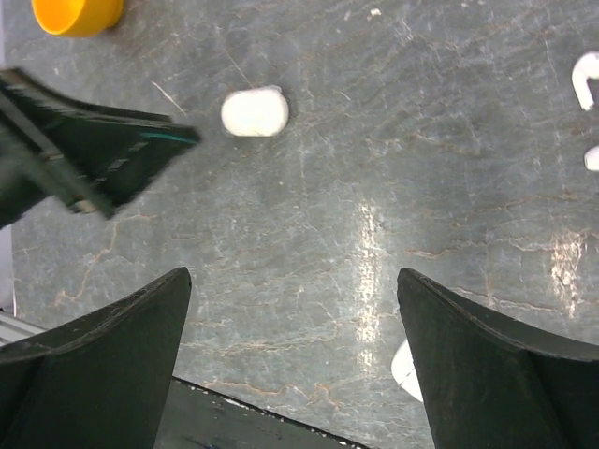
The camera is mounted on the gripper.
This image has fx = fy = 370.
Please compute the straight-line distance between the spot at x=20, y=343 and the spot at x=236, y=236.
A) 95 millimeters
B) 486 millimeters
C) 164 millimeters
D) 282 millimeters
D
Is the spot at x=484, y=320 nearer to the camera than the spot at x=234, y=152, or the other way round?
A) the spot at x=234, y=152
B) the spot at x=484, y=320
B
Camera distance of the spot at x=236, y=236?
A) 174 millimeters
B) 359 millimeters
B
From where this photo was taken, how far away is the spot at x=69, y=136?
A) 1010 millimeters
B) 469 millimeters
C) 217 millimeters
C
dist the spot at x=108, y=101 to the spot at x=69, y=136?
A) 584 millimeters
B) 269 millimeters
B
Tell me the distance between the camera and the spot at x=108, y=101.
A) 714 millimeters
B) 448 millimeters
B
